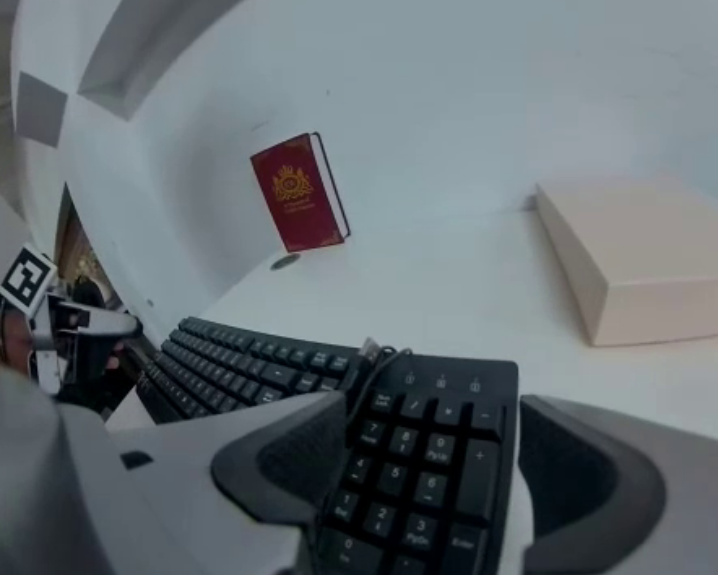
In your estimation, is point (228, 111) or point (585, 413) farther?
point (228, 111)

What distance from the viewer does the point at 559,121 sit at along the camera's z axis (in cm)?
25.9

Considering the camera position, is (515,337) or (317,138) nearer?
(515,337)

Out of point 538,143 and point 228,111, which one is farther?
point 228,111

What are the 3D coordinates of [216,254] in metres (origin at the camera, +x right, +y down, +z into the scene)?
(-0.459, -0.101, 0.772)

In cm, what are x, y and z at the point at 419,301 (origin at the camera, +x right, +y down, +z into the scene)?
(6.6, 1.6, 26.4)

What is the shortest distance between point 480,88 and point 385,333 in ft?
1.315

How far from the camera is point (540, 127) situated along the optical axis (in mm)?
281

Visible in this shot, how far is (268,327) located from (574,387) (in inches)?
13.58

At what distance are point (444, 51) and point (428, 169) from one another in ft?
0.674

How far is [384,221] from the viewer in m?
0.496

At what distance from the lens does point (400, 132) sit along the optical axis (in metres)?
0.385

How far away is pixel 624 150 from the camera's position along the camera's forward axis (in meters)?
0.223

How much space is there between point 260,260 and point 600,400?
29.74 inches

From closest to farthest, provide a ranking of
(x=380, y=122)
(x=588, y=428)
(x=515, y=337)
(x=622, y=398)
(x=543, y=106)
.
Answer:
(x=588, y=428), (x=622, y=398), (x=515, y=337), (x=543, y=106), (x=380, y=122)

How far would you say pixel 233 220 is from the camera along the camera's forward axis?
0.660 metres

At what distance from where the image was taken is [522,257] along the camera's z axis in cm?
25.6

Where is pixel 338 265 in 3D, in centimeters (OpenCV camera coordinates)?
(-3.5, -3.7, 42.5)

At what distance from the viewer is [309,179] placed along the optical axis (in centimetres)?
46.0

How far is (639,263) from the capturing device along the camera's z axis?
0.099 meters

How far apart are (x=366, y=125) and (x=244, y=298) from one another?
38.2 centimetres

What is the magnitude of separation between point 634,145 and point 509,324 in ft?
1.394

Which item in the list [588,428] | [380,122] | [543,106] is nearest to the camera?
[588,428]
